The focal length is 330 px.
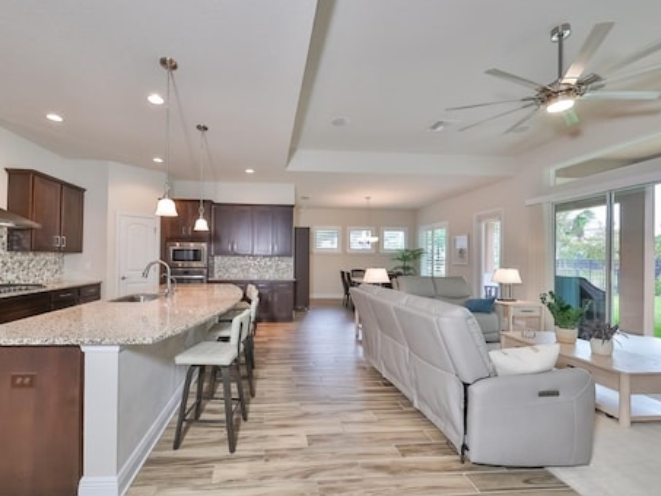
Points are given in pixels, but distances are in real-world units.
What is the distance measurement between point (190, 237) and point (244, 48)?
452 centimetres

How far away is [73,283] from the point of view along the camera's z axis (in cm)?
438

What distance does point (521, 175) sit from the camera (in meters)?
6.65

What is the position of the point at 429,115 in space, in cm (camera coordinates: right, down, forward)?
(122, -170, 457)

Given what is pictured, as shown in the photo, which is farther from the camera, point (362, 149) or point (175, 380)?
point (362, 149)

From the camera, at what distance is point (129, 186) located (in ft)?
18.0

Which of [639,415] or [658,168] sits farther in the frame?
[658,168]

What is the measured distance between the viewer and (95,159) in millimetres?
5102

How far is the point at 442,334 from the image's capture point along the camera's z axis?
2.14 m

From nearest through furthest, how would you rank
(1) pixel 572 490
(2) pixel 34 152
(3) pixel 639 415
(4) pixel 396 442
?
(1) pixel 572 490
(4) pixel 396 442
(3) pixel 639 415
(2) pixel 34 152

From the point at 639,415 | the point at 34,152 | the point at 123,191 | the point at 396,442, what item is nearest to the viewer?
the point at 396,442

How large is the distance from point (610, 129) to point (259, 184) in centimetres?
560

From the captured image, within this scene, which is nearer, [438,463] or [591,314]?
[438,463]

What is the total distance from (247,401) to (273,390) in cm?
34

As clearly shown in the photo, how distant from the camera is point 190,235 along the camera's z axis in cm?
626

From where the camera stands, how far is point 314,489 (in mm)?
1826

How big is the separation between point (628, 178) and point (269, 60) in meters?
4.76

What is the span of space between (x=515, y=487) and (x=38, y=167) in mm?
6360

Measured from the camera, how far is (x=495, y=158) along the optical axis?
6.66m

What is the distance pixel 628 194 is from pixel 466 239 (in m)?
3.55

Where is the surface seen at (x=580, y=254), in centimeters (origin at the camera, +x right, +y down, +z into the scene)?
(374, 11, 566)

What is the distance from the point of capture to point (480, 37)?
2966mm

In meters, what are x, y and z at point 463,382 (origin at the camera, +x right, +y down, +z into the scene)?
(0.79, 0.84, 2.18)
